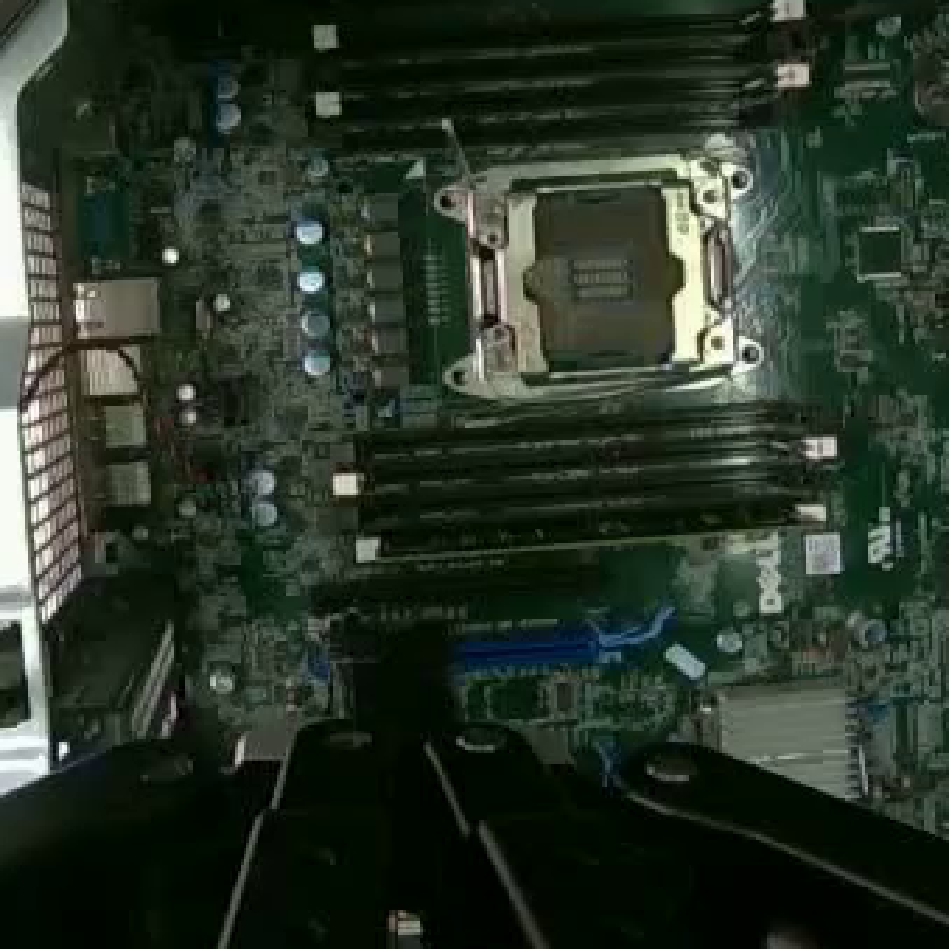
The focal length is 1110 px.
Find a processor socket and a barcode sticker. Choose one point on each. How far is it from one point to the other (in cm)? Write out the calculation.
Processor socket: pixel (600, 258), depth ~ 35.0 cm
Barcode sticker: pixel (818, 544), depth ~ 35.7 cm
Offset across the image ~ 11.8 cm
Depth offset = 35.7 - 35.0 = 0.7 cm
Total distance = sqrt(offset across the image**2 + depth offset**2) = sqrt(11.8**2 + 0.7**2) = 11.8 cm
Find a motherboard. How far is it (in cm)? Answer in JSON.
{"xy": [583, 340], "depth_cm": 35.0}
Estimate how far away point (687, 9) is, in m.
0.348
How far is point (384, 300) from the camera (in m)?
0.348
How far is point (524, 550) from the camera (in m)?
0.350
